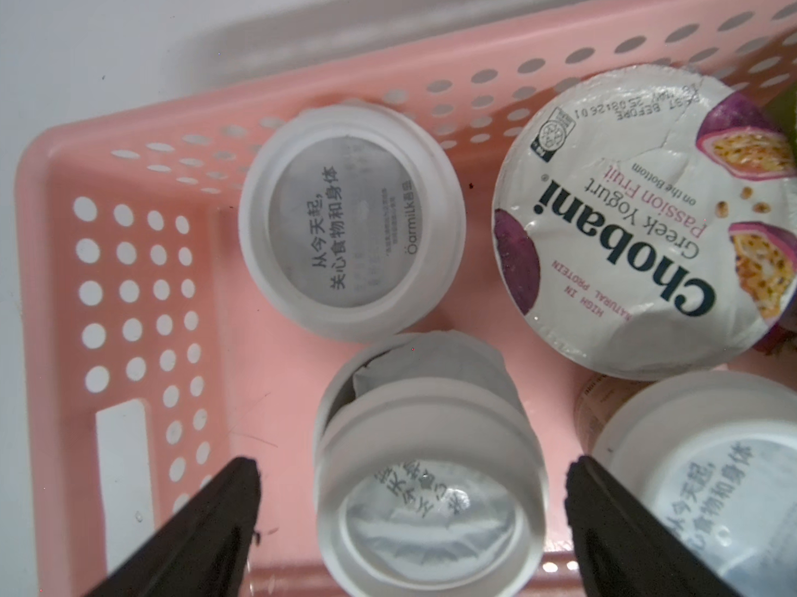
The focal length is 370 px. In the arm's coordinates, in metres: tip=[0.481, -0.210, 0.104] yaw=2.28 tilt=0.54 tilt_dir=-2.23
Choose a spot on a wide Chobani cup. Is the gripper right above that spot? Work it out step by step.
Wide Chobani cup: at (648, 221)
Where the gripper would land: (413, 470)
Error right in the image ≈ 0.074 m
Error up in the image ≈ 0.064 m
Image right, in the arm's axes = (cos(yaw), sin(yaw)) = (cos(2.28), sin(2.28)) = (-0.651, 0.759)
Image up, in the arm's axes = (-sin(yaw), cos(yaw)) = (-0.759, -0.651)
Move = error right * image right + error up * image up = 0.074 * (-0.651, 0.759) + 0.064 * (-0.759, -0.651) = (-0.097, 0.015) m
New position = tip + move = (0.481, -0.210) + (-0.097, 0.015) = (0.384, -0.195) m
Length of the move = sqrt((-0.097)^2 + 0.015^2) = 0.098 m
Lined up (within 0.02 m)? 0.098 >= 0.02, so no
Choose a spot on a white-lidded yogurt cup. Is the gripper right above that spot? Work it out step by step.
White-lidded yogurt cup: at (427, 487)
Where the gripper would land: (413, 470)
Error right in the image ≈ 0.003 m
Error up in the image ≈ -0.007 m
Image right, in the arm's axes = (cos(yaw), sin(yaw)) = (cos(2.28), sin(2.28)) = (-0.651, 0.759)
Image up, in the arm's axes = (-sin(yaw), cos(yaw)) = (-0.759, -0.651)
Move = error right * image right + error up * image up = 0.003 * (-0.651, 0.759) + (-0.007) * (-0.759, -0.651) = (0.003, 0.007) m
New position = tip + move = (0.481, -0.210) + (0.003, 0.007) = (0.484, -0.203) m
Length of the move = sqrt(0.003^2 + 0.007^2) = 0.008 m
Lined up (within 0.02 m)? 0.008 < 0.02, so yes
